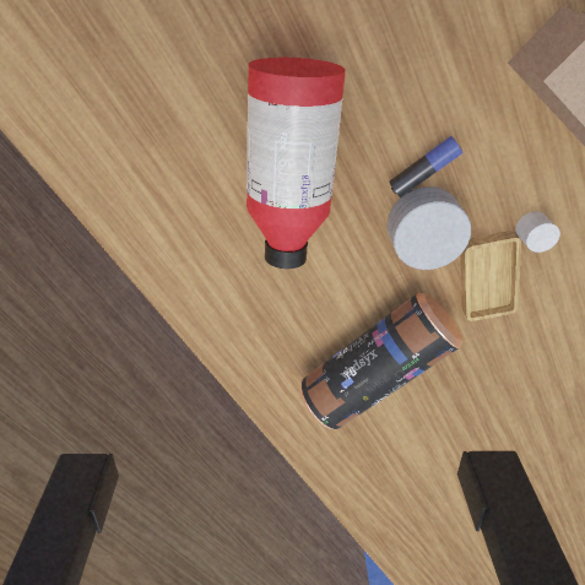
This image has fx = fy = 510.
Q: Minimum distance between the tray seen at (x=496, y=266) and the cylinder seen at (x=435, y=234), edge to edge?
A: About 1 centimeter.
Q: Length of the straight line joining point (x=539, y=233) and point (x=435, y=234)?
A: About 8 centimeters.
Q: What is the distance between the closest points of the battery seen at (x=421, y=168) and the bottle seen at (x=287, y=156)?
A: About 5 centimeters.
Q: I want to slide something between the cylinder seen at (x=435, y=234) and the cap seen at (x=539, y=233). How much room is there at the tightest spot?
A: About 4 centimeters.
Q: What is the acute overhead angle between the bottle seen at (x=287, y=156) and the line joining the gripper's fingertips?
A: About 87 deg.
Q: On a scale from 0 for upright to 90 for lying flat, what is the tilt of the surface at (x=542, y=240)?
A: About 90 deg.
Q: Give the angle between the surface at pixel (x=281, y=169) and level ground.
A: About 15 deg.
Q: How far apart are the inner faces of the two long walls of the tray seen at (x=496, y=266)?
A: About 4 centimeters.
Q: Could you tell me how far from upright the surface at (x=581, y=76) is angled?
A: About 90 deg.
